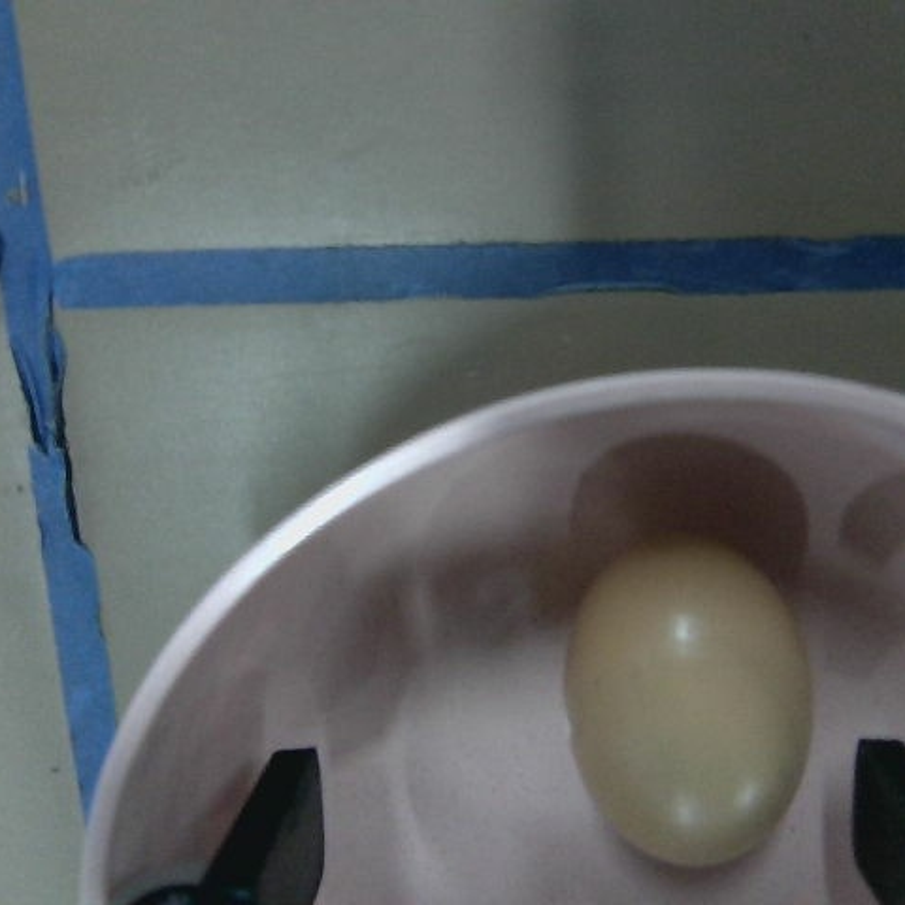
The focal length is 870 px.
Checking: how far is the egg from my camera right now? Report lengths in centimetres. 13.8 cm
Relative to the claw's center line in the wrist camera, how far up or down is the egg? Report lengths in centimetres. up by 2.3 cm
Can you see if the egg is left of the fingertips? no
